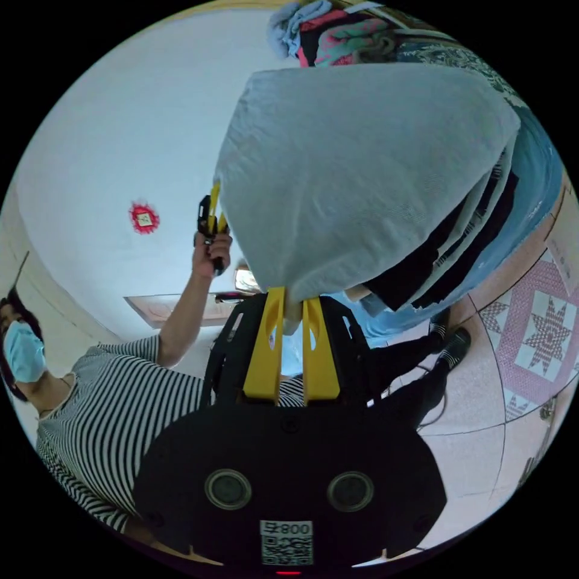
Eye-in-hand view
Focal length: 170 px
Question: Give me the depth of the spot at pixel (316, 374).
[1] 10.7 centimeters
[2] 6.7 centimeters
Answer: [2]

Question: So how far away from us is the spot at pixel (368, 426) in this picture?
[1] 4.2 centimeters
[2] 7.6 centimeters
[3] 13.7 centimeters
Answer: [1]

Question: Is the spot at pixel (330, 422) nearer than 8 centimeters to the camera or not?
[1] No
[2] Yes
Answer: [2]

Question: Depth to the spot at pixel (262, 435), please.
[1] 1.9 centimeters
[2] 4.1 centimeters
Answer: [2]

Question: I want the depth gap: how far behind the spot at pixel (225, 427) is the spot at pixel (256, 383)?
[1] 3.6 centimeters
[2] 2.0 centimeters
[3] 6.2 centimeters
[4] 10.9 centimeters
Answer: [2]

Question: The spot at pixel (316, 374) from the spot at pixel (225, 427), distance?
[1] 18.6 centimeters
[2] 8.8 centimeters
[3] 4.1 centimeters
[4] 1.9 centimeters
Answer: [3]

